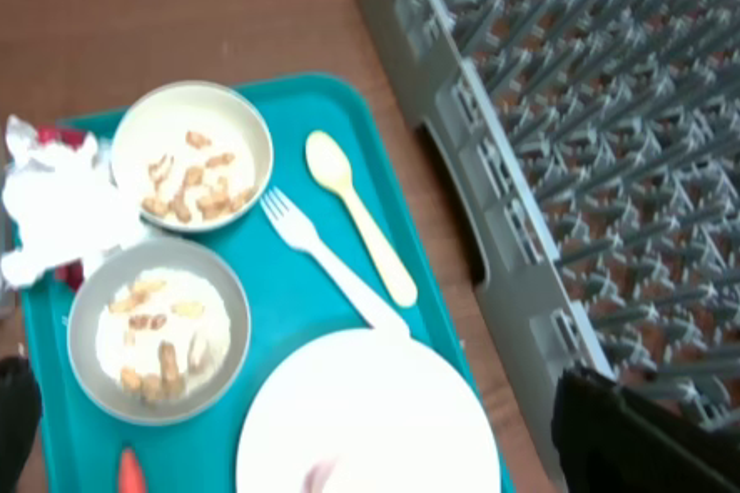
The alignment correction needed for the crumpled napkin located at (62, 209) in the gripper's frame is 160 mm left and 100 mm down.
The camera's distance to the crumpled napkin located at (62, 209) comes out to 370 mm.
